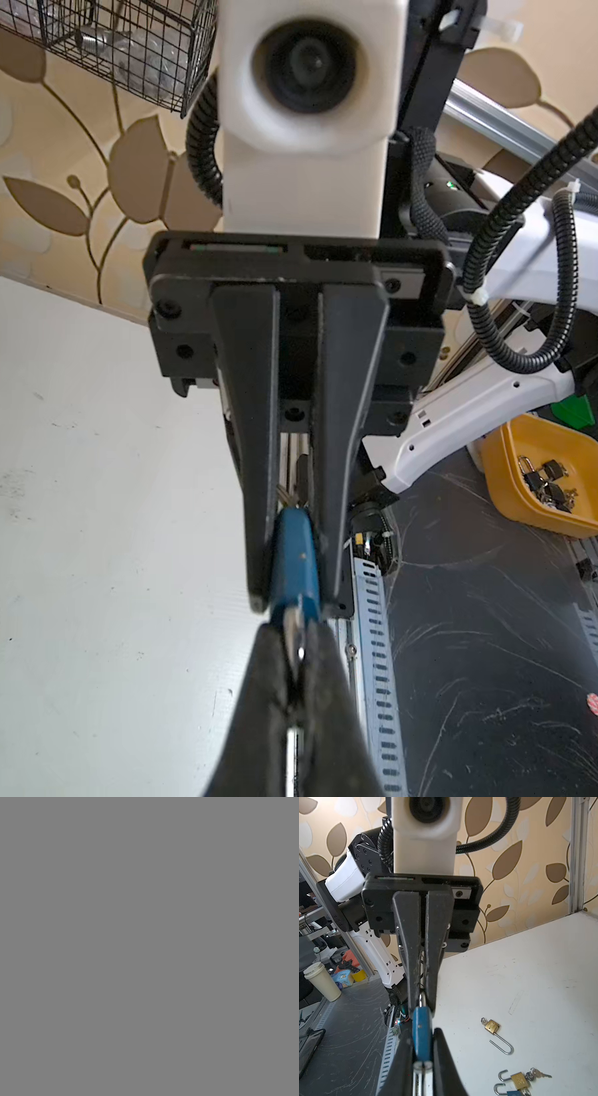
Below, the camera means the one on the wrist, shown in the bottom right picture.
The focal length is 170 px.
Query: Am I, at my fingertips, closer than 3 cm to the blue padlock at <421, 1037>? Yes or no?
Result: yes
